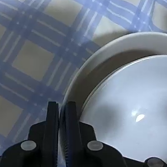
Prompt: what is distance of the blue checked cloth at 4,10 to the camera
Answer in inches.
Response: approximately 6.3 in

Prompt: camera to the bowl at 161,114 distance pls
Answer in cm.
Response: approximately 15.1 cm

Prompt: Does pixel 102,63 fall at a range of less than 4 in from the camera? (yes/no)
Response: no

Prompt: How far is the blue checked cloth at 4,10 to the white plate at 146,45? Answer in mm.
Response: approximately 129 mm

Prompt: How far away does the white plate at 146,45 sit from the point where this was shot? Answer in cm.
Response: approximately 14.3 cm

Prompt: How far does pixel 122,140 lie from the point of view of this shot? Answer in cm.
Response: approximately 15.1 cm

